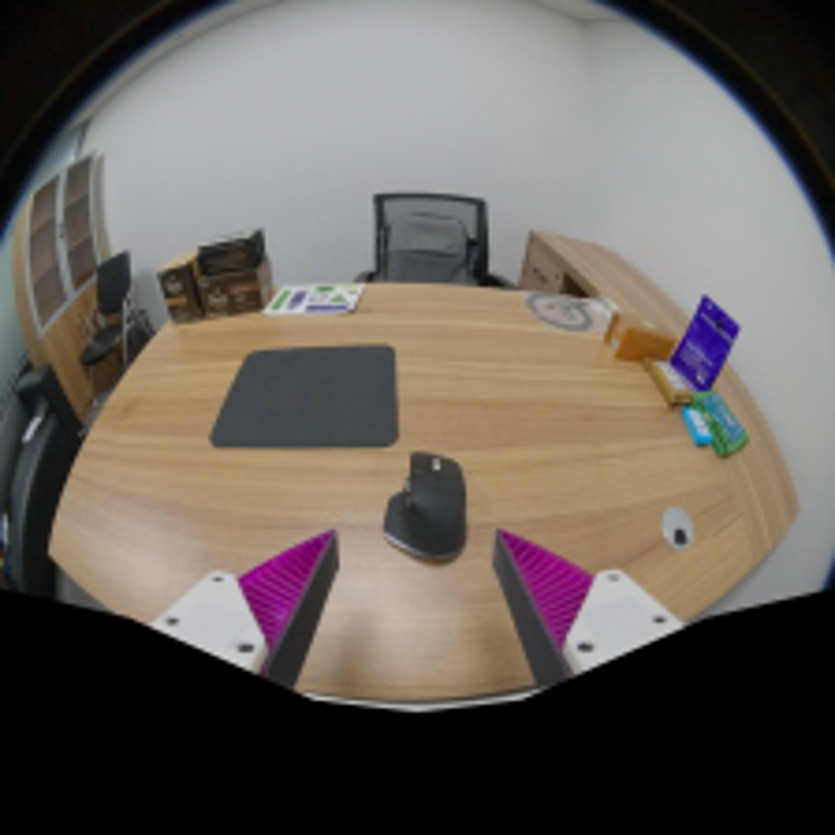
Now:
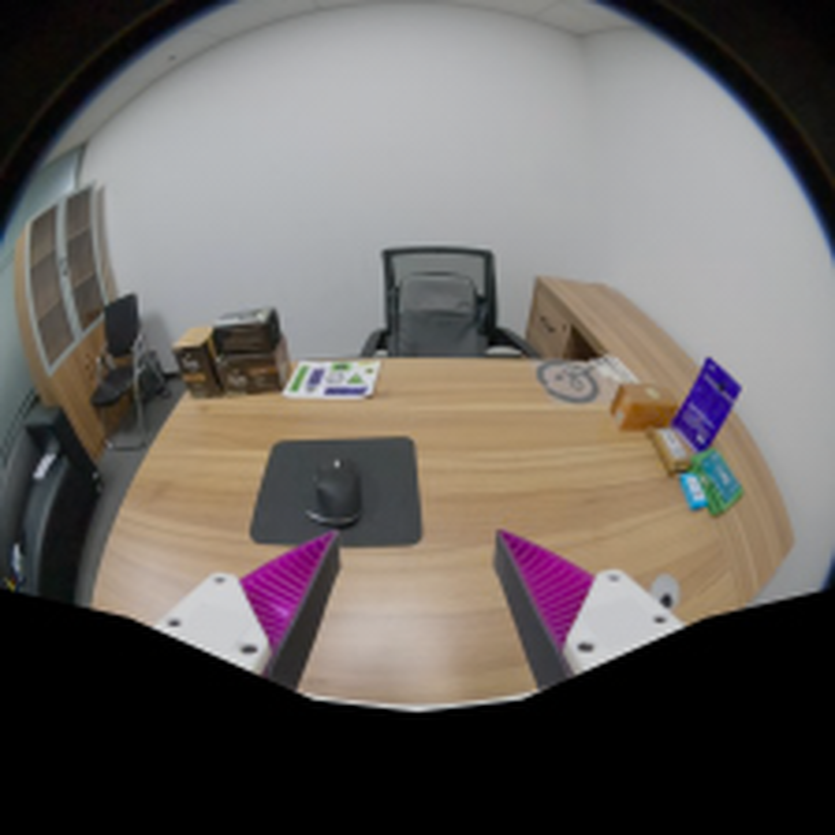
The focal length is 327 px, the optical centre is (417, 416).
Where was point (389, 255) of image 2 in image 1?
[381, 199]
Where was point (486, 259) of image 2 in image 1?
[478, 206]
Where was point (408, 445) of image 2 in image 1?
[388, 353]
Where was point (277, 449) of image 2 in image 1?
[251, 357]
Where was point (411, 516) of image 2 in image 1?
[387, 419]
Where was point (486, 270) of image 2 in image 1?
[478, 217]
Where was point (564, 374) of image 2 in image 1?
[556, 305]
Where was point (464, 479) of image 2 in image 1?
[447, 384]
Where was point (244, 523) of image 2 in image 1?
[206, 427]
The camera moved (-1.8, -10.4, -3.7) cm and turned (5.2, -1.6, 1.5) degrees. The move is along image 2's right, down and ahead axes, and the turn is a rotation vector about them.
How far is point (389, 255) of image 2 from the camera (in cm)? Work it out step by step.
Match in image 1: (381, 199)
Lens distortion: too large to triangulate
Estimated depth ~ 109.8 cm
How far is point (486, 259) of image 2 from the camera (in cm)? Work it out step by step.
Match in image 1: (478, 206)
Lens distortion: too large to triangulate
Estimated depth ~ 113.0 cm
